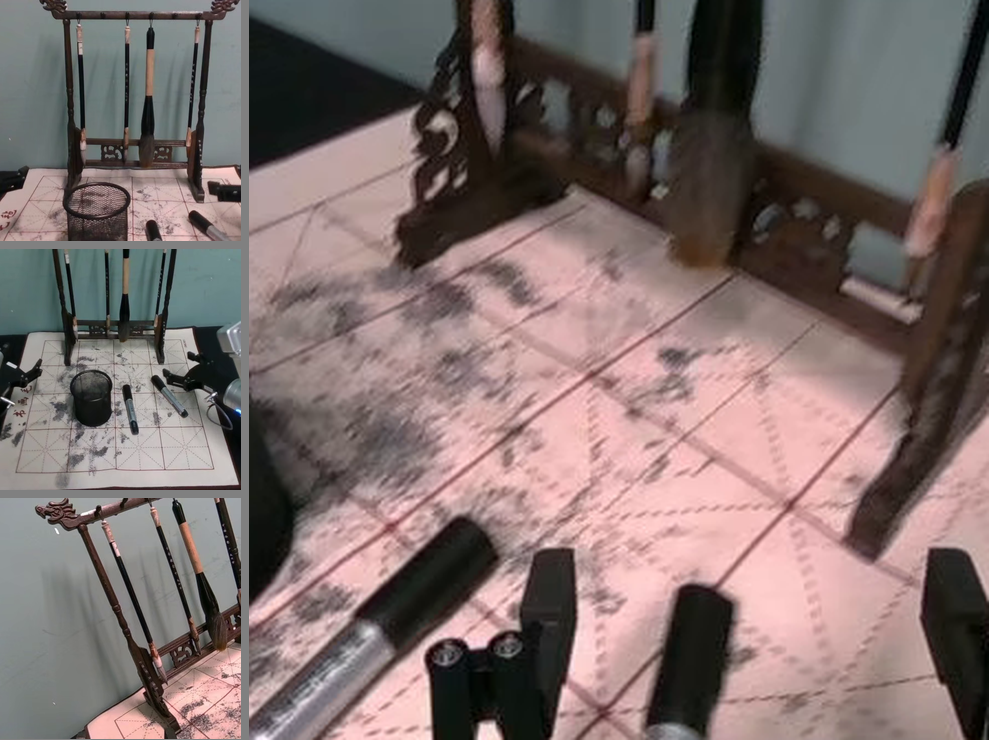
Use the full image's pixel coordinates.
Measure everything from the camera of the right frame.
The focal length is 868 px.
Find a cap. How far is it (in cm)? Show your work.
Location: (685, 641)
Endpoints: (679, 723), (711, 588)
Span in the image = sqrt((711 - 679)^2 + (723 - 588)^2) = 139 px
Real span ≈ 4.3 cm
Depth = focal length * real span / span in the image = 868 * 4.3 / 139 = 26.9 cm
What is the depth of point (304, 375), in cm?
35.8
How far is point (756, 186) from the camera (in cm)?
33.0
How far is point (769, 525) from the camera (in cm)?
31.8
